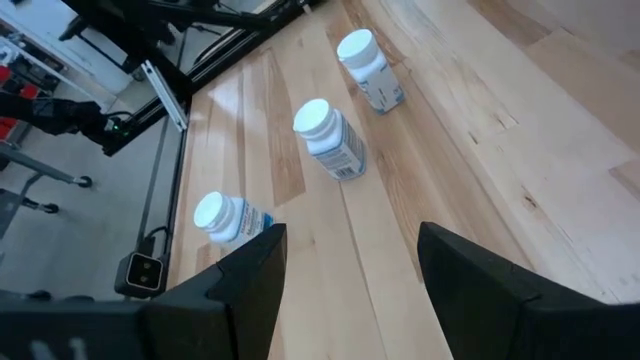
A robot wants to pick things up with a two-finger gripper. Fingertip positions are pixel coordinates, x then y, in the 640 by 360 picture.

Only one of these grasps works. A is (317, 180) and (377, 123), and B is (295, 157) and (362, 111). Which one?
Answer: B

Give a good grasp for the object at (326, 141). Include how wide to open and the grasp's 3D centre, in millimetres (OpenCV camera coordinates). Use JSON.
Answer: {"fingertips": [[301, 145], [354, 125]], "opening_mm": 62, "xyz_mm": [4, -48, 329]}

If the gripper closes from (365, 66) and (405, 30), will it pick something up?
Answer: No

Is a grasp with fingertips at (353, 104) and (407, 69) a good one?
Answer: No

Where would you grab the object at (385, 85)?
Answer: [[342, 81], [392, 49]]

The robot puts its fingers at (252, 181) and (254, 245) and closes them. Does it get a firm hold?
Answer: No

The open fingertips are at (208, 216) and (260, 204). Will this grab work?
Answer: Yes

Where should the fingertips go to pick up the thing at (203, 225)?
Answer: [[212, 252], [249, 191]]

